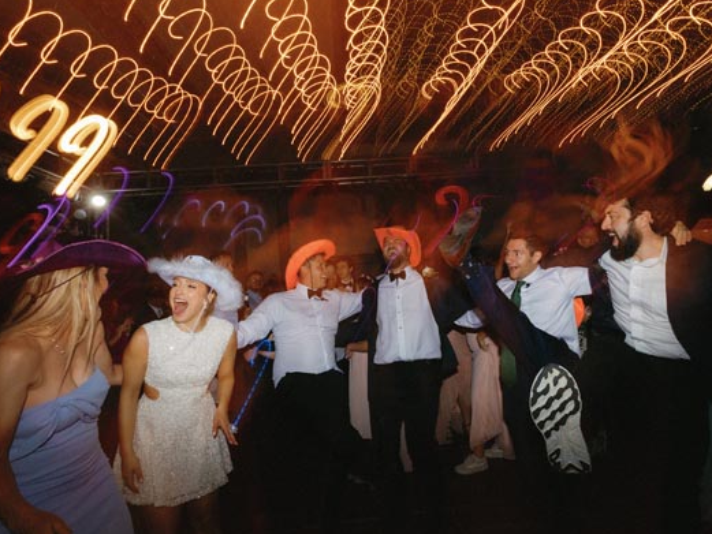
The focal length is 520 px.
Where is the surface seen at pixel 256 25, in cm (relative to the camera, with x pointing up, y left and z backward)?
(374, 154, -810)

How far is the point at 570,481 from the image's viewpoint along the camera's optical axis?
2950mm

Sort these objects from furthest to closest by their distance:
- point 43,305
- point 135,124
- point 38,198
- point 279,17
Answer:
point 135,124 > point 38,198 > point 279,17 > point 43,305

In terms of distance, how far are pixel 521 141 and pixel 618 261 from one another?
11.4 metres

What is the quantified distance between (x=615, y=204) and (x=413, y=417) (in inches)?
76.0

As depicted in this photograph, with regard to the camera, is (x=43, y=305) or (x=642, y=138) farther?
(x=642, y=138)

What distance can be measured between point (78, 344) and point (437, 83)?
412 inches

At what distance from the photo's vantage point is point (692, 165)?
29.3ft

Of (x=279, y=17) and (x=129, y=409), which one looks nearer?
(x=129, y=409)

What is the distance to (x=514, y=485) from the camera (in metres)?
4.02

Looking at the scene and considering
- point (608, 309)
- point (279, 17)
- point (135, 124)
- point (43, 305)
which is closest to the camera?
point (43, 305)

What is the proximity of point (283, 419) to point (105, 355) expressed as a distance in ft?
5.89

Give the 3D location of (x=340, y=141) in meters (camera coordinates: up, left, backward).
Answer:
(3.53, 0.41, -14.64)

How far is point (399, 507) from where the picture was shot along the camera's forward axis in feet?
12.1

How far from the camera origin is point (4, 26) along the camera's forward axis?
25.9ft

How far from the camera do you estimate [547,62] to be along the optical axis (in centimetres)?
901

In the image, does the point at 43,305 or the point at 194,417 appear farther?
the point at 194,417

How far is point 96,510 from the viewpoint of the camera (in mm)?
2079

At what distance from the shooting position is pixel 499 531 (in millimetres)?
3304

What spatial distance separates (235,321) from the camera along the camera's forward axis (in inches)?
176

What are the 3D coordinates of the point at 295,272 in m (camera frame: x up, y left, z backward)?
(-0.04, 0.48, -4.22)

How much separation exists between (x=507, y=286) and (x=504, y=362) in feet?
1.95

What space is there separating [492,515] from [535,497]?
31 centimetres
